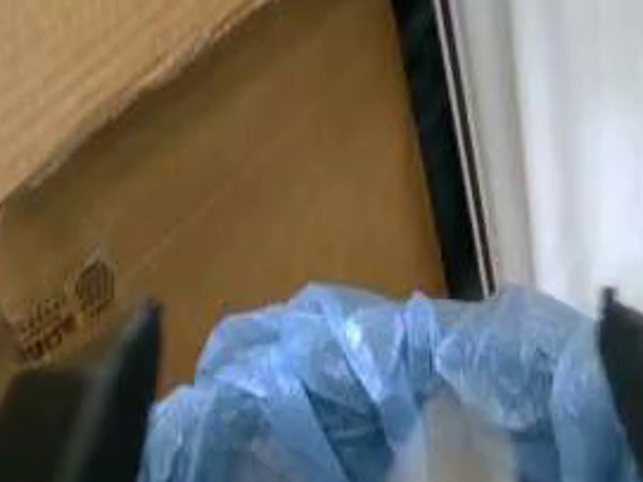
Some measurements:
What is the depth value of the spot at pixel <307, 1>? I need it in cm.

Roughly 53.8 cm

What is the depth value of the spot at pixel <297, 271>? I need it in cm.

Roughly 57.7 cm

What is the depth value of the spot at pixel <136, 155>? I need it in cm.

Roughly 47.4 cm

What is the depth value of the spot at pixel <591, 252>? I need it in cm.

Roughly 49.5 cm

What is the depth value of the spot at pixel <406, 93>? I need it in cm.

Roughly 62.5 cm

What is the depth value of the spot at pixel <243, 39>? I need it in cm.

Roughly 50.9 cm

